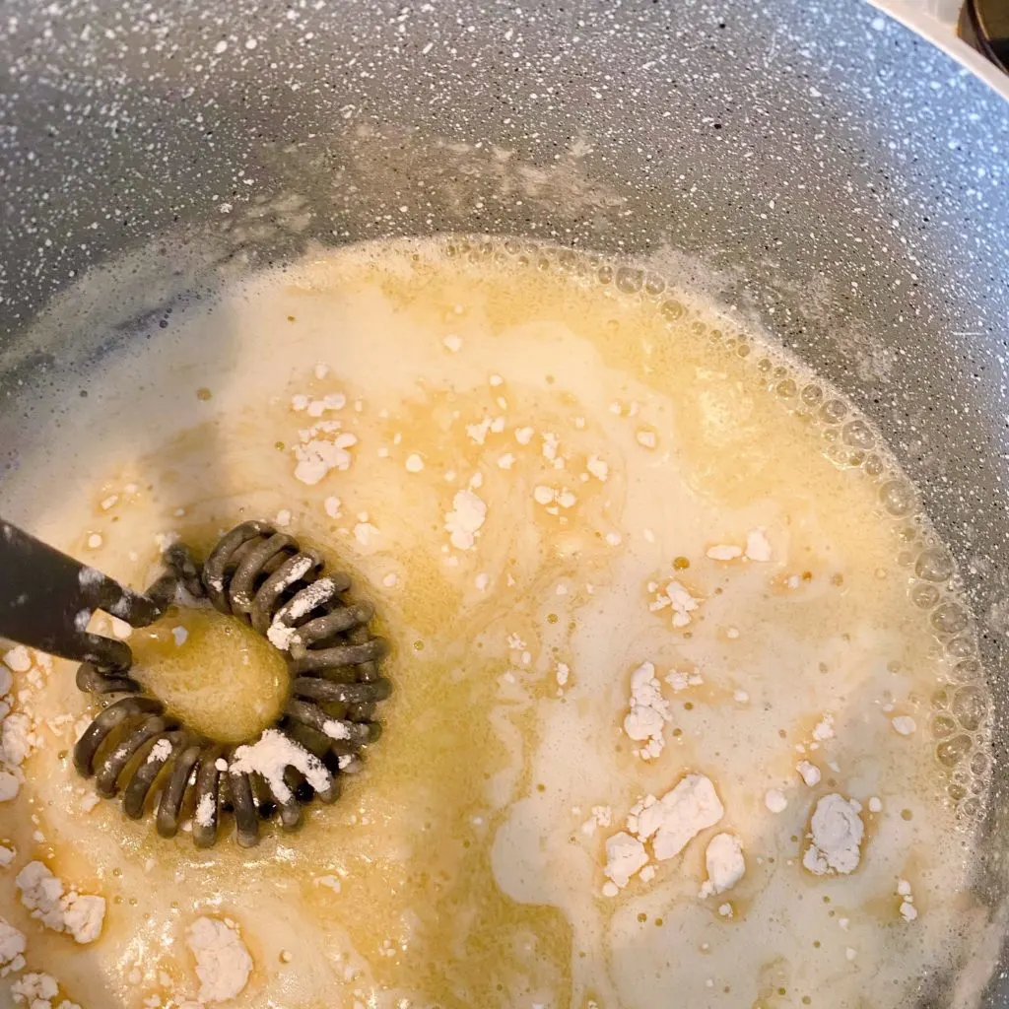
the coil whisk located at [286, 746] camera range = 28.8 centimetres
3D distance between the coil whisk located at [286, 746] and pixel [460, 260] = 11.1 centimetres
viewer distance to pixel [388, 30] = 28.8 centimetres
